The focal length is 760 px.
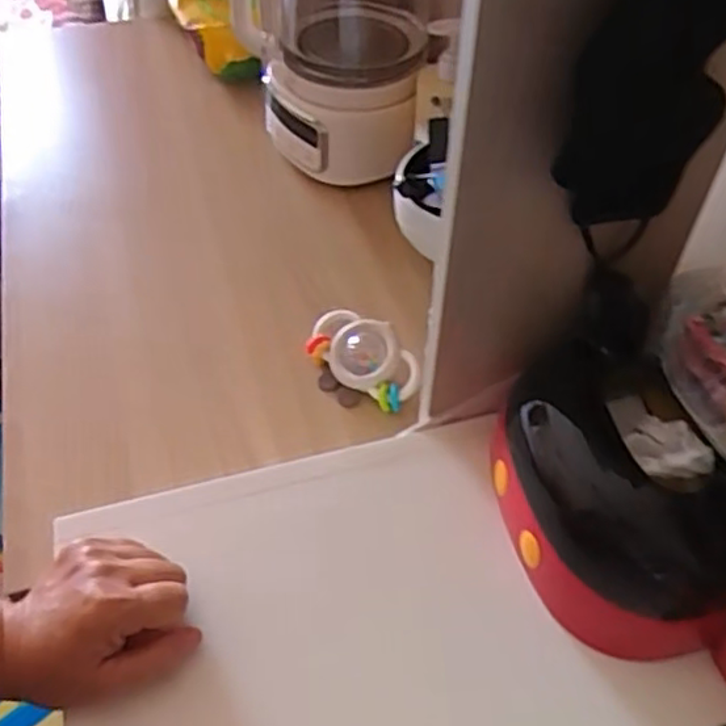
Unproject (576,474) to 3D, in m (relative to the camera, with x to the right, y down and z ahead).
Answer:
(0.151, 0.079, 0.530)

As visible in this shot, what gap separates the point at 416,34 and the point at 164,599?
26.93 inches

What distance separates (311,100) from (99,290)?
1.004 feet

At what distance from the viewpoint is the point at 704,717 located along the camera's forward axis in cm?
43.3

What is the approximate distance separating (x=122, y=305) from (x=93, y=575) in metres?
0.417

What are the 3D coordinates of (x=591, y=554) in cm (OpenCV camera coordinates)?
(13.9, 11.7, 45.2)

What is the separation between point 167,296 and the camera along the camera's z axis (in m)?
0.805

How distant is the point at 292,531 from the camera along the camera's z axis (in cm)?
51.8

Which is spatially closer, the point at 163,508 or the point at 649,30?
the point at 649,30

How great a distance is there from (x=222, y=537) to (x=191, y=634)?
79 mm

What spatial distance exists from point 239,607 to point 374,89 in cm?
57.5

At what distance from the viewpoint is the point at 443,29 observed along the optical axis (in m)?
0.774

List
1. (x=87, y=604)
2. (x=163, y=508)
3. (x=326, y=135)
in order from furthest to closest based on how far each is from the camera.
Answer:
(x=326, y=135)
(x=163, y=508)
(x=87, y=604)

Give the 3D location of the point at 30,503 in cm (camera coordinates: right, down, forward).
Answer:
(-27.5, 11.7, 63.4)

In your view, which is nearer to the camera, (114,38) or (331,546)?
(331,546)

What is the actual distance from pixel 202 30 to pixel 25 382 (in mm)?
551

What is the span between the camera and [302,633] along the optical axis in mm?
491

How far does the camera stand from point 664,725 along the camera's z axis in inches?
17.08

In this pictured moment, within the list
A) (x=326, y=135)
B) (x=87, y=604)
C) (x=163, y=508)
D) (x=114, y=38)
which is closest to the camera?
(x=87, y=604)

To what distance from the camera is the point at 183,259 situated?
0.826m

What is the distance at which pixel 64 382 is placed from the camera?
721 mm

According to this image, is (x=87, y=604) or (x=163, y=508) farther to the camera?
(x=163, y=508)

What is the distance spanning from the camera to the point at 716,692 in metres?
0.439
